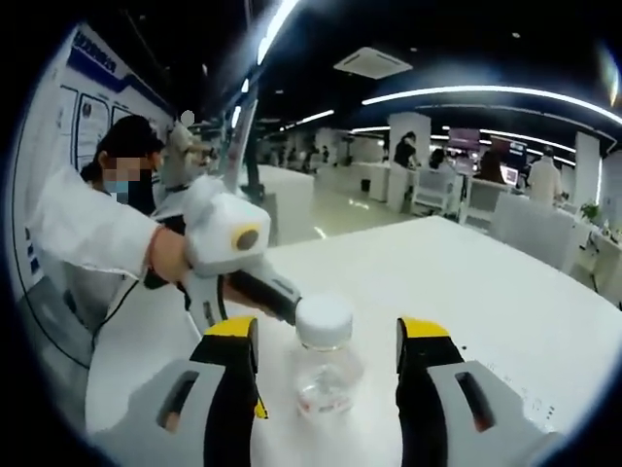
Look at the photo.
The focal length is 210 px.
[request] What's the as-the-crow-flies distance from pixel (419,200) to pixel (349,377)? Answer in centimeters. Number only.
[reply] 288.8
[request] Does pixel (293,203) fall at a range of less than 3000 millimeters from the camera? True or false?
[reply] true
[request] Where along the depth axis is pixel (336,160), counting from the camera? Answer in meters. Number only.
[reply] 5.173
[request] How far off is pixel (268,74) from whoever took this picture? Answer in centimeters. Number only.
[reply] 310.5
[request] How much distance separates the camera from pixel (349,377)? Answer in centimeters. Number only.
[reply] 21.1
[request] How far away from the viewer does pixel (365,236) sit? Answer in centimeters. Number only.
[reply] 63.6
